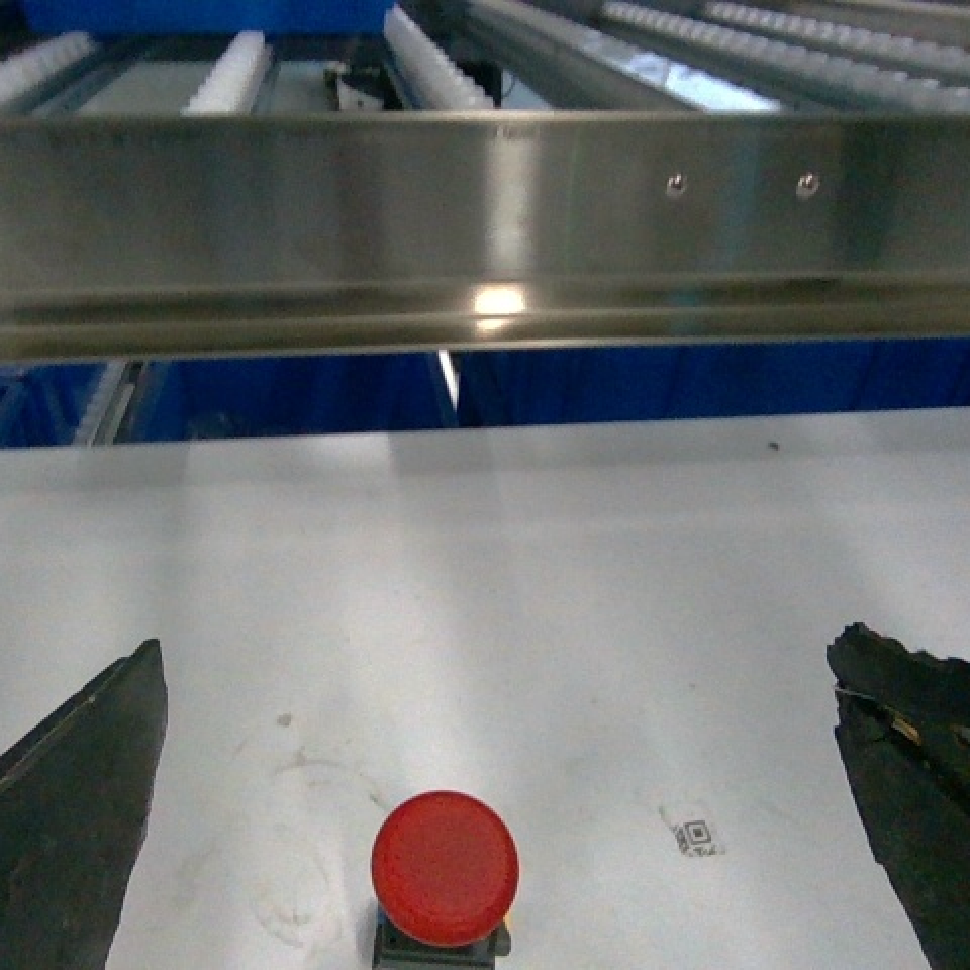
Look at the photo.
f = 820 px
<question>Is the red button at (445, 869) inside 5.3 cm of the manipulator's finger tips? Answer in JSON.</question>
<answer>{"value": false}</answer>
